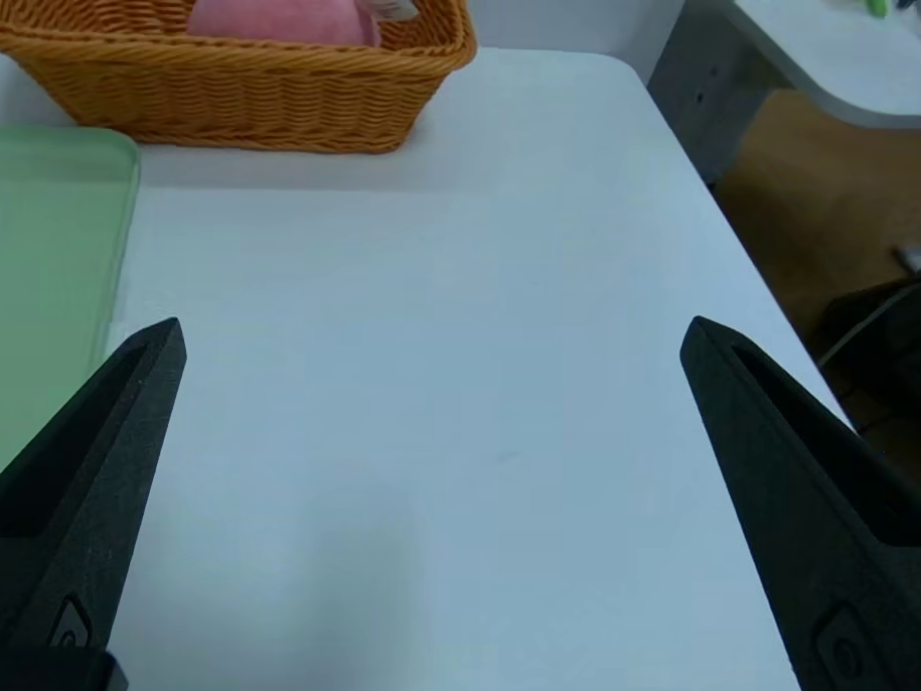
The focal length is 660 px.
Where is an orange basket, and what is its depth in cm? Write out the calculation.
Pixel: (170, 87)
Endpoints: (31, 76), (446, 76)
Apparent span = 446 − 31 = 415 px
True span ≈ 24.7 cm
Depth = focal length × true span ÷ apparent span = 660 × 24.7 ÷ 415 = 39.3 cm
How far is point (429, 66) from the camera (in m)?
0.376
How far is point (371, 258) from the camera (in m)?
0.397
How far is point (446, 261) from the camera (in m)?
0.402
